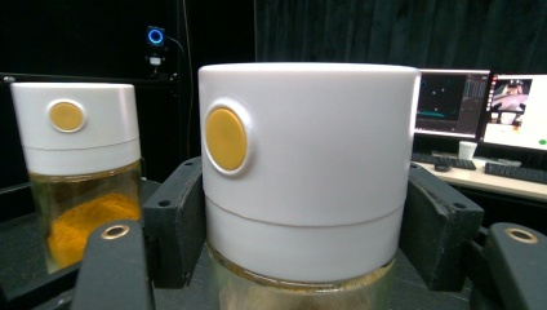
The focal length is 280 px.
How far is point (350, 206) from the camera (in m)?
0.063
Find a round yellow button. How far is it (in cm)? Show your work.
Pixel: (225, 129)
Edge pixels: (220, 109), (232, 170)
Apparent size = sqrt((232 - 220)**2 + (170 - 109)**2) = 62 px
Real size ~ 1.4 cm
Distance from the camera = focal length * real size / apparent size = 280 * 1.4 / 62 = 6.3 cm
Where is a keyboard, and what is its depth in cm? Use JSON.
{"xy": [523, 173], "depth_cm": 123.0}
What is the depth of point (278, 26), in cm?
225.5
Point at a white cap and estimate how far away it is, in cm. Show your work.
Pixel: (76, 116)
Edge pixels: (75, 83), (75, 173)
Apparent size = 173 - 83 = 90 px
Real size ~ 4.6 cm
Distance from the camera = focal length * real size / apparent size = 280 * 4.6 / 90 = 14.3 cm
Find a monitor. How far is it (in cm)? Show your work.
Pixel: (453, 88)
Edge pixels: (448, 136), (455, 70)
Apparent size = sqrt((455 - 448)**2 + (136 - 70)**2) = 66 px
Real size ~ 35.4 cm
Distance from the camera = focal length * real size / apparent size = 280 * 35.4 / 66 = 150.2 cm
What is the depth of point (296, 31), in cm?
218.1
